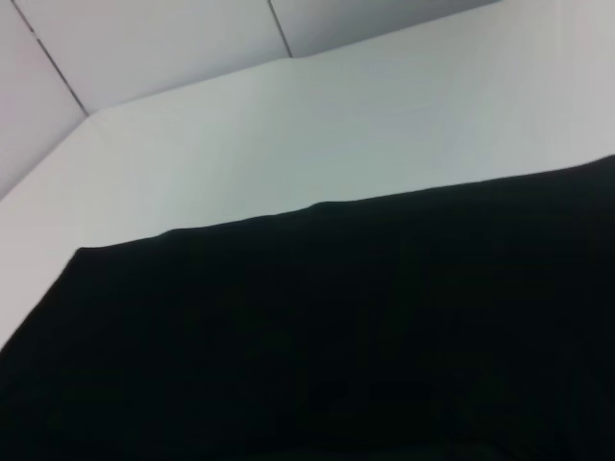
**Which one is closer up, the surface at x=535, y=271 or the surface at x=264, y=321?**
the surface at x=535, y=271

**Work out which of the shirt at pixel x=317, y=336 and the surface at x=70, y=140 is closer to the camera.**
the shirt at pixel x=317, y=336

**Tell me which of the surface at x=111, y=52 and the surface at x=249, y=344 sits nearer to the lens.**
the surface at x=249, y=344

**Please compute the straight-line distance between the shirt at pixel x=317, y=336 and the surface at x=111, y=52.**
approximately 29.1 in

**What depth would a depth sensor at the camera report for the surface at x=93, y=91?**
approximately 39.8 in

**If I'm looking through this camera, how far away is the surface at x=124, y=46?**
approximately 36.8 in

**Kindly provide the distance between the surface at x=93, y=91 and the surface at x=264, y=321.**
approximately 29.3 in

